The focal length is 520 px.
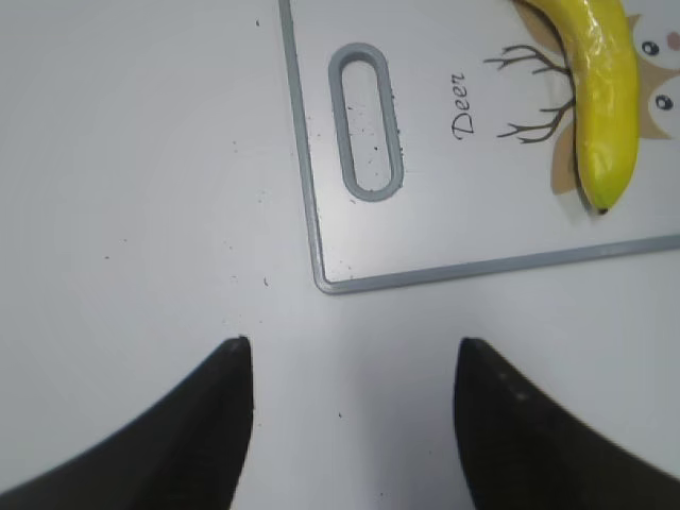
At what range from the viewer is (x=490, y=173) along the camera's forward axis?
34.6 cm

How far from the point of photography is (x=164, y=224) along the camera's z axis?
361 millimetres

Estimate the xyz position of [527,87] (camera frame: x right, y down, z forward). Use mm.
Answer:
(123, -101, 351)

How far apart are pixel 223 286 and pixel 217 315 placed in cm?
1.9

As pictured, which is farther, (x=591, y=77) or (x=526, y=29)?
(x=526, y=29)

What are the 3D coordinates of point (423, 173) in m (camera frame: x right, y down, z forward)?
(0.054, -0.044, 0.350)

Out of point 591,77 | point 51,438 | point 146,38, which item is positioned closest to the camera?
point 591,77

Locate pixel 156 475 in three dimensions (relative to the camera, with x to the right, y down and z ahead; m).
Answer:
(-0.024, 0.031, 0.068)

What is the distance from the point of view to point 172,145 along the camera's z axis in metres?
0.368

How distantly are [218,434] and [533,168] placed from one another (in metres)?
0.301

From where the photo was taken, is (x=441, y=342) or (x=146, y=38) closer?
(x=441, y=342)

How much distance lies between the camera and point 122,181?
1.203ft

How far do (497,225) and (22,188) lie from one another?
1.079 feet

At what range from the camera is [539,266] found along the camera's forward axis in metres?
0.339

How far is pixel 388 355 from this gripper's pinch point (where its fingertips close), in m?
0.226

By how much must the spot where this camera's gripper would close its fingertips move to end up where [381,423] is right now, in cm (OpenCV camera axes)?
(2.2, 8.5, 21.4)

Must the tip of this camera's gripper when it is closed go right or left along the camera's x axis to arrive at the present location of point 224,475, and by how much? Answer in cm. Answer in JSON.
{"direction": "left", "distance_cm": 2.5}

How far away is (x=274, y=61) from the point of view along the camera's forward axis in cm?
37.0

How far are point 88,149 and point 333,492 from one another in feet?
0.936

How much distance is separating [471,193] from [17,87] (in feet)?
1.089

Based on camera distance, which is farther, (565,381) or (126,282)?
(126,282)

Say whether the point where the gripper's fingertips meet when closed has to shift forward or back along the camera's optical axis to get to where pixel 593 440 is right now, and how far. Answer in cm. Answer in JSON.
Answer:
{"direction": "back", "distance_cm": 4.2}

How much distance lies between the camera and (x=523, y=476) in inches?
3.14

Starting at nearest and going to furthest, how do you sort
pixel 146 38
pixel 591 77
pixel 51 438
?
pixel 591 77 < pixel 51 438 < pixel 146 38

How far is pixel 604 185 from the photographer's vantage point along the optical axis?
313 mm

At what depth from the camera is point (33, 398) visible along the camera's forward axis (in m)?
0.351

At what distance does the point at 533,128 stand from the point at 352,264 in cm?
15.0
